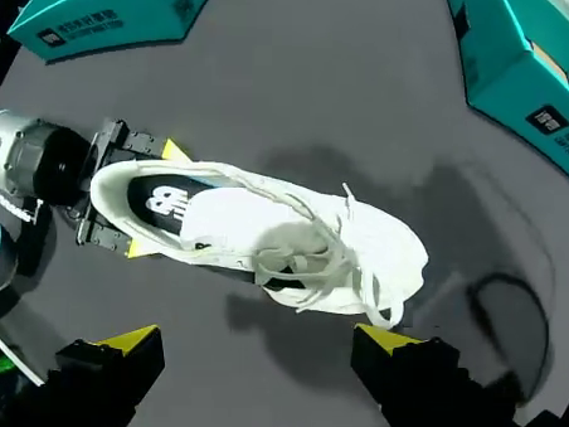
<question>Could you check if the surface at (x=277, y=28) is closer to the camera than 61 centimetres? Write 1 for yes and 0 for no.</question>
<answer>1</answer>
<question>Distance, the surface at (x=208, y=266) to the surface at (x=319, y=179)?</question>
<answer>14.7 centimetres</answer>
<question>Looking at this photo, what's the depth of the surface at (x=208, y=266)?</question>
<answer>27.0 centimetres</answer>
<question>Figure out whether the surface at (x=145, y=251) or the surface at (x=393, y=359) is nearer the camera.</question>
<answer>the surface at (x=393, y=359)</answer>
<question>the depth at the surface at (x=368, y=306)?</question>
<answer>20.1 centimetres</answer>
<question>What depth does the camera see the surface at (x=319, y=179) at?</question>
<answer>27.4 centimetres</answer>
